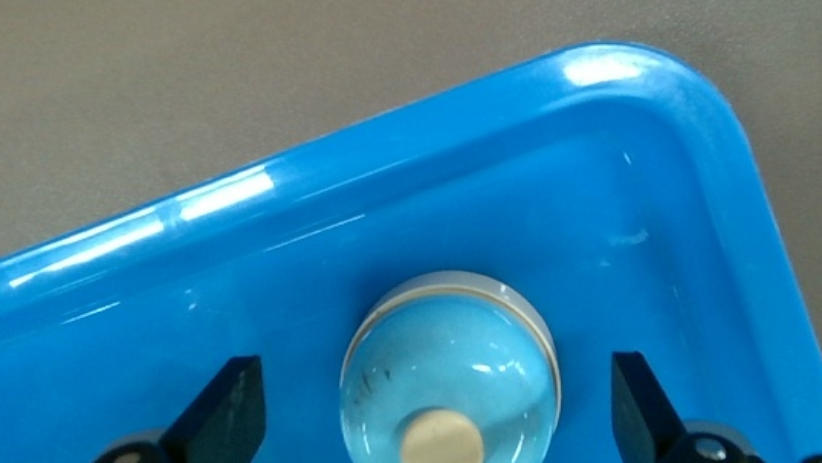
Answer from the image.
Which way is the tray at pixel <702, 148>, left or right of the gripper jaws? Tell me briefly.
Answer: Pretty sure it's right.
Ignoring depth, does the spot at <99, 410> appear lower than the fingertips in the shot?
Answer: Yes.
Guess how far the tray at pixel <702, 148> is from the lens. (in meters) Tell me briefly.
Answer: Approximately 0.145 m.
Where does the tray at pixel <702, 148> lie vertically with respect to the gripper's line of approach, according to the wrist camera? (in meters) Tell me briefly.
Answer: It's 0.062 m up.
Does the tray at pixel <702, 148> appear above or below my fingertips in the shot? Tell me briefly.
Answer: In the shot, the tray at pixel <702, 148> is above the fingertips.
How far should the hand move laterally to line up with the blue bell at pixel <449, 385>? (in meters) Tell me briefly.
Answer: Just about 0.004 m to the right.
